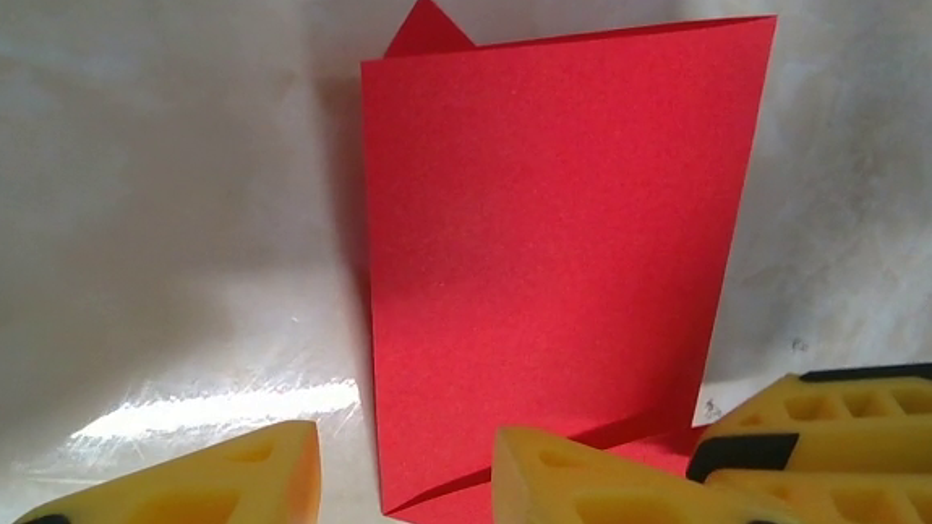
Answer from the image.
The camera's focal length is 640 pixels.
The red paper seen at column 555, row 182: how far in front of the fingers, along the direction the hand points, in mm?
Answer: 46 mm.
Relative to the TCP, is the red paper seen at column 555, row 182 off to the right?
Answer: yes
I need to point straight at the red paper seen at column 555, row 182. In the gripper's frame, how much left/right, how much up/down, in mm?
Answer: Right 29 mm, up 24 mm.
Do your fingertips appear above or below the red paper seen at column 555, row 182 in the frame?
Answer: Below.
